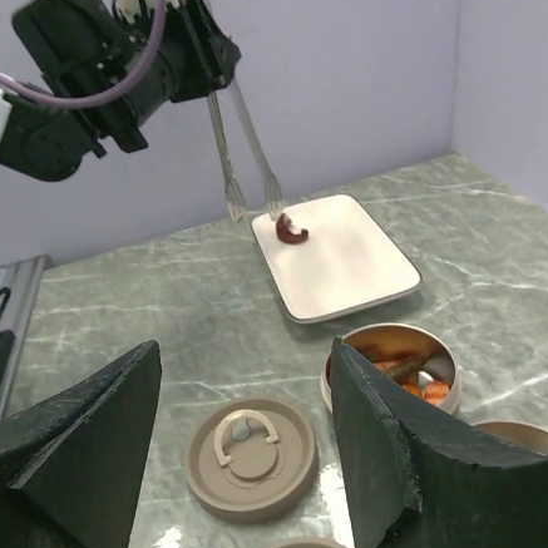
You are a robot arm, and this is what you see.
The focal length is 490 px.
estimated width of the lid at column 252, row 457	0.11 m.
the lid at column 252, row 457/the white plate at column 349, row 268 closer to camera	The lid.
3D dist the food at column 285, row 231 to the white plate at column 349, row 268	0.12 m.
distance camera to the food at column 285, row 231	0.68 m.
